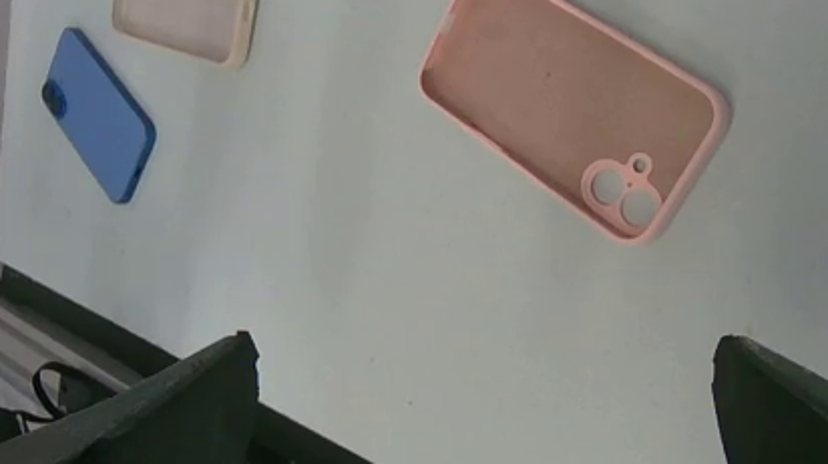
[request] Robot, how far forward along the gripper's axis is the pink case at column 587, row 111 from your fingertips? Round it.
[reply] 19 centimetres ahead.
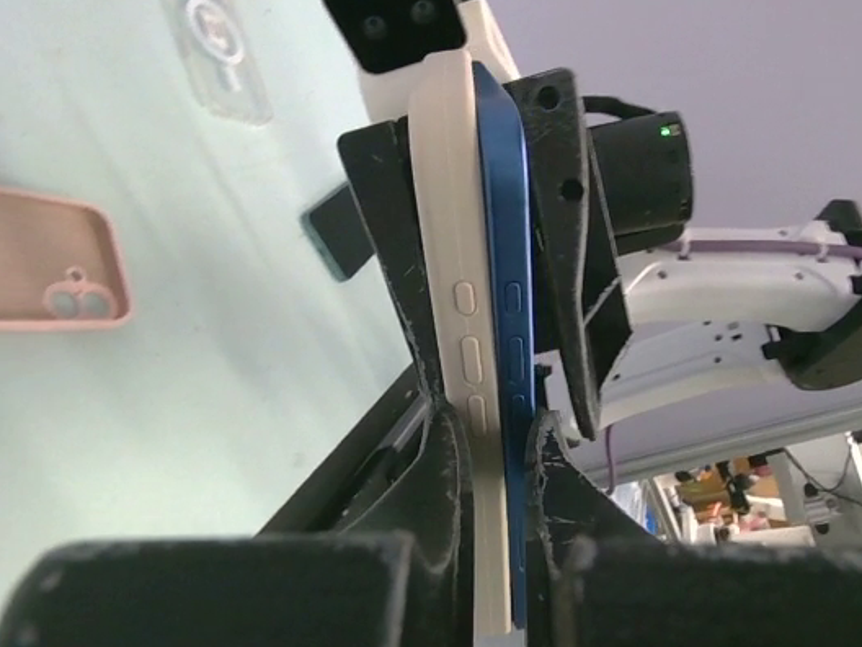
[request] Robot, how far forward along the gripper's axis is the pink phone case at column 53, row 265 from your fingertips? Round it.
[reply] 17 centimetres ahead.
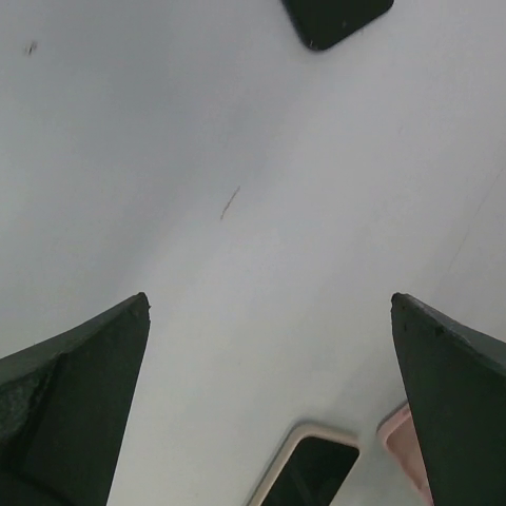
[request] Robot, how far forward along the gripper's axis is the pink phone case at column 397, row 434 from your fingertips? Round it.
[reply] 3 centimetres ahead.
